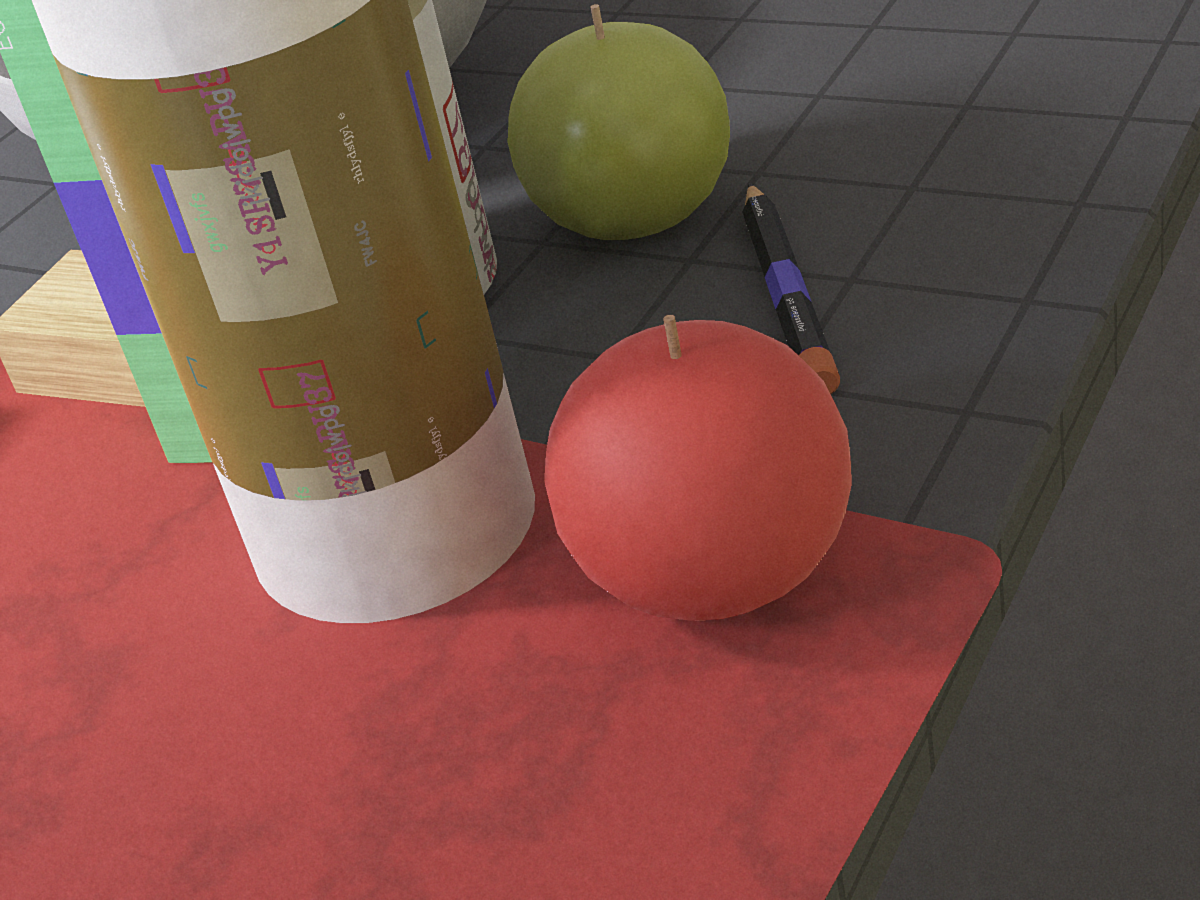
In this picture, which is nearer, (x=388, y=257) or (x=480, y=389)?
(x=388, y=257)

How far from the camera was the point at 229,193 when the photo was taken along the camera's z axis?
0.379 meters

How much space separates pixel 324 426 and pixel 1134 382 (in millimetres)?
1540

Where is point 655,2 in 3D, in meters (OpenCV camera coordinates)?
(0.022, -0.174, 0.712)

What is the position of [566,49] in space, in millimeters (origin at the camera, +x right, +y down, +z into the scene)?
(-10, -120, 548)

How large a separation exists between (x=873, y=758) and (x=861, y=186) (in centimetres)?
23.9

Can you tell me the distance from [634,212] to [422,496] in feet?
0.485

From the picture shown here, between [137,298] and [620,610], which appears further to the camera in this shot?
[137,298]

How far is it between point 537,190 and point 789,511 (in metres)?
0.192

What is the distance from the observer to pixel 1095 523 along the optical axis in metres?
1.682

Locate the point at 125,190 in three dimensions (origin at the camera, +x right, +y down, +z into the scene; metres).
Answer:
(-0.101, -0.055, 0.390)

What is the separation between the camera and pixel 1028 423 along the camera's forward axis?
0.469m

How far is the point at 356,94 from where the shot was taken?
0.379 m

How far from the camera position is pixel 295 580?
452 millimetres

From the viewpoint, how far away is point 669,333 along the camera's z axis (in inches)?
15.76

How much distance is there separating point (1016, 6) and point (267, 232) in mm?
365

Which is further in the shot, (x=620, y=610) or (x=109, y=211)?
(x=109, y=211)

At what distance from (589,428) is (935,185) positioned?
0.212 metres

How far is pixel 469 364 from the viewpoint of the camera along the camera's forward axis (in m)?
0.432

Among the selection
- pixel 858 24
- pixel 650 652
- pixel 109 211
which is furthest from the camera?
pixel 858 24

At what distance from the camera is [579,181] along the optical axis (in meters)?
0.540

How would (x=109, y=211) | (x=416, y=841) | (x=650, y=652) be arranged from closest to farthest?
(x=416, y=841)
(x=650, y=652)
(x=109, y=211)

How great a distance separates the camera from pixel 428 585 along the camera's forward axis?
44.9 centimetres
